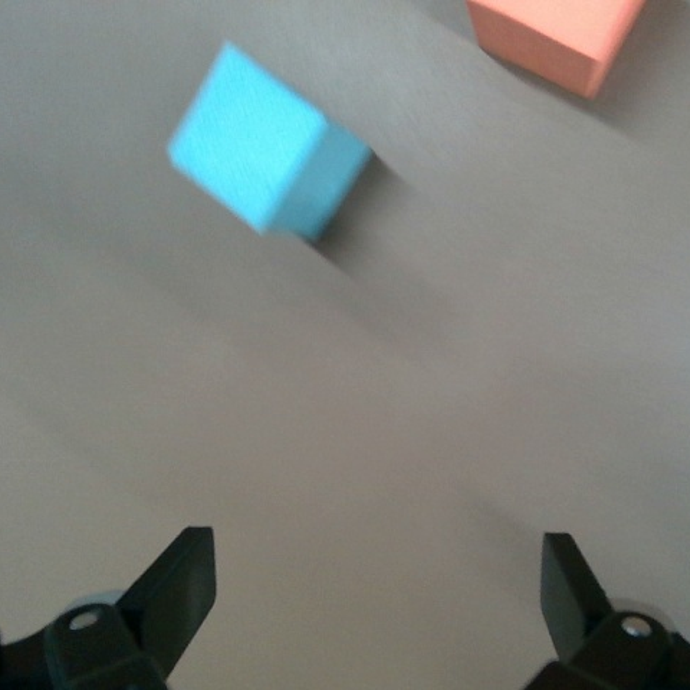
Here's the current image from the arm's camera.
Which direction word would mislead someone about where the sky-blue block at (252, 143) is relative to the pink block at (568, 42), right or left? Right.
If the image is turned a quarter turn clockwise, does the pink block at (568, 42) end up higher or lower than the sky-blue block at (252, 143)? Lower.
